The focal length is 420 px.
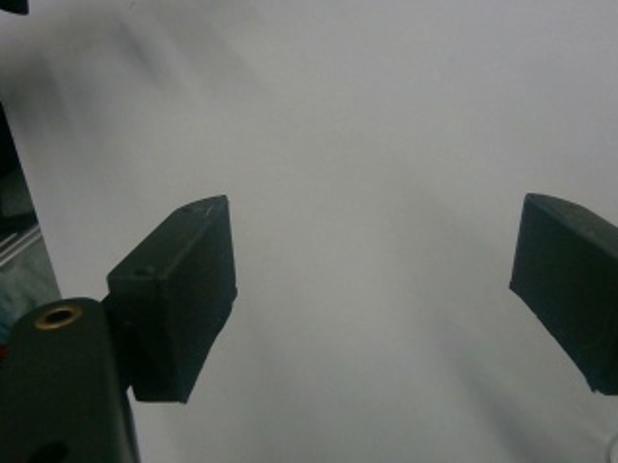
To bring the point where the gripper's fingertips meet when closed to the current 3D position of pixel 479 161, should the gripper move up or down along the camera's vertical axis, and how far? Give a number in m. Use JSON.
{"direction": "up", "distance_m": 0.039}

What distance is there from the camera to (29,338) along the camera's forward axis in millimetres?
67

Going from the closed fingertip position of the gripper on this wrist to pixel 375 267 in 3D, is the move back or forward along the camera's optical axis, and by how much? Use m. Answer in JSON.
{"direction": "forward", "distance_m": 0.072}

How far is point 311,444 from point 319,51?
21.6 centimetres

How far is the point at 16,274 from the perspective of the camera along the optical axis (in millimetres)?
325

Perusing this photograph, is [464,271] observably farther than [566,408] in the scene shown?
Yes

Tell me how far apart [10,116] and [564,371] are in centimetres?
40.6

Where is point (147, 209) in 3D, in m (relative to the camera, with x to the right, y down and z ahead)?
(-0.091, -0.013, 0.248)

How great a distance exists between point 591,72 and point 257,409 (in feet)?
0.707

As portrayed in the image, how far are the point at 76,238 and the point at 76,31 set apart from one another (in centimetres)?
21.4

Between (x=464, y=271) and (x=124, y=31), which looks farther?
(x=124, y=31)

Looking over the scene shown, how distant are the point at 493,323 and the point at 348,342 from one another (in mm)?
58

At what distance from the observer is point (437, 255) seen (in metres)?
0.175

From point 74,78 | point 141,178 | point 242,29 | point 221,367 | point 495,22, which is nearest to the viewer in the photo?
point 221,367

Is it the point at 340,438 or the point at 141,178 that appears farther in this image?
the point at 141,178

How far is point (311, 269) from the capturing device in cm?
19.4

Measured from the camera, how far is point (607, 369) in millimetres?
72

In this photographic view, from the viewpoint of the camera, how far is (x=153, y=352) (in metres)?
0.074

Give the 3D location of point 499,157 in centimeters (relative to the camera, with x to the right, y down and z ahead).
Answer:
(8.7, -3.4, 18.4)

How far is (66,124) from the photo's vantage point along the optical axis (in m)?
0.315

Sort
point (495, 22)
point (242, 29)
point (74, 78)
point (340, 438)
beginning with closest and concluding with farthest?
point (340, 438)
point (495, 22)
point (242, 29)
point (74, 78)

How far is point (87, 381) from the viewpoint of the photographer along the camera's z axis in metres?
0.058

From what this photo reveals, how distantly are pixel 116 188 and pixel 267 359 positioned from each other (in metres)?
0.153

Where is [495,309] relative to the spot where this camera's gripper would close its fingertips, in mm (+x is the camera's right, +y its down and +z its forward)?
(54, 24, 46)

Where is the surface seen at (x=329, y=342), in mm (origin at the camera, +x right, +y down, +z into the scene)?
(9, 47, 176)

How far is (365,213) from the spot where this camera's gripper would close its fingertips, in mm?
87

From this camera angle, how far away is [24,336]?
0.220ft
